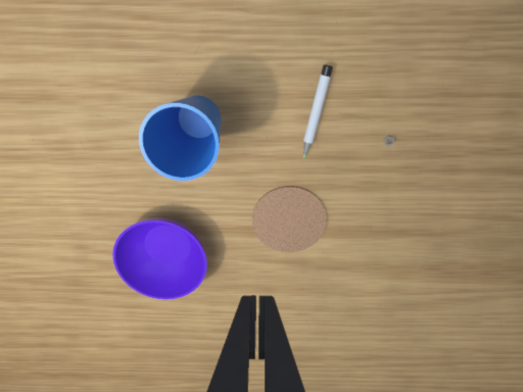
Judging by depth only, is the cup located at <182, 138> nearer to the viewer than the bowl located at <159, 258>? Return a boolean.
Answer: true
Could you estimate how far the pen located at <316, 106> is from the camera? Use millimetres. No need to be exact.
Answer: roughly 391mm
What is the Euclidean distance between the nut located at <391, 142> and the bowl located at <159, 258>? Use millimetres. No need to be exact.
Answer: roughly 310mm
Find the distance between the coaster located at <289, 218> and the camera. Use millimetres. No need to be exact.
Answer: roughly 453mm
